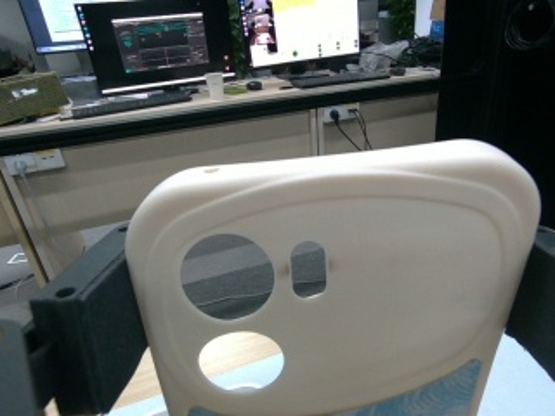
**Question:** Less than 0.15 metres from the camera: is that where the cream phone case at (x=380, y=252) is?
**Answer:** Yes

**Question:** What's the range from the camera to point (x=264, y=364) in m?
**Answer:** 0.41 metres

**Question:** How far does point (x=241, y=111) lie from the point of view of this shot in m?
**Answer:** 1.06 metres

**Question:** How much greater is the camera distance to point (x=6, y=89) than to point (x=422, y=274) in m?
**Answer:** 1.32 metres

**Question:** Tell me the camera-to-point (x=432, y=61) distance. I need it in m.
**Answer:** 1.88 metres

